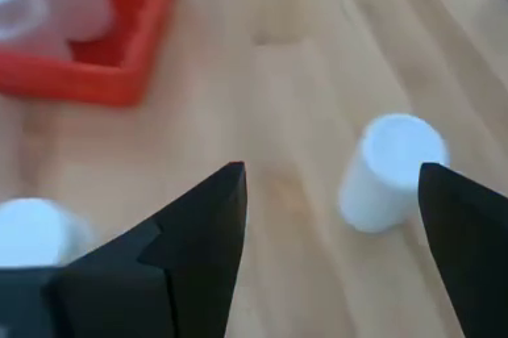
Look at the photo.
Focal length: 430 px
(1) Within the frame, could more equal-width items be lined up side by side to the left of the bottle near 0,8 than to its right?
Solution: no
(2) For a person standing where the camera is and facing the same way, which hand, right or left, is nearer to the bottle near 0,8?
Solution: left
